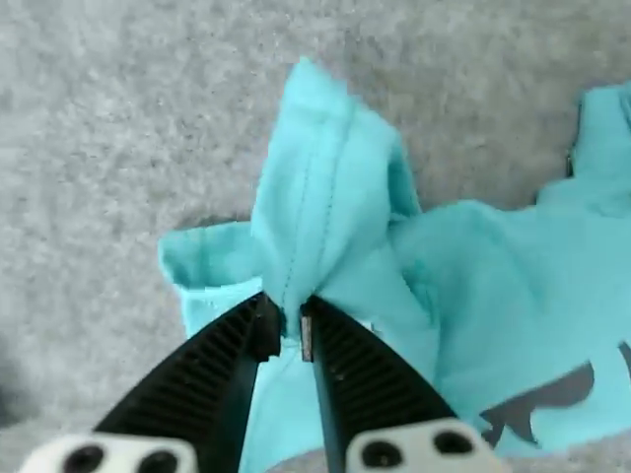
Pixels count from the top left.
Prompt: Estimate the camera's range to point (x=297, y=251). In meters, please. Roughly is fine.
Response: It's 0.13m away.

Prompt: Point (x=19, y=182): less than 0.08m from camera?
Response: no

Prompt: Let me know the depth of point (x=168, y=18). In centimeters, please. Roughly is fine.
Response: Roughly 16cm from the viewpoint.

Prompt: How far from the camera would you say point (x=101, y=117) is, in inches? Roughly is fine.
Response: Roughly 7in from the viewpoint.

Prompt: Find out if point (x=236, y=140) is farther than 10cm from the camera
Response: yes

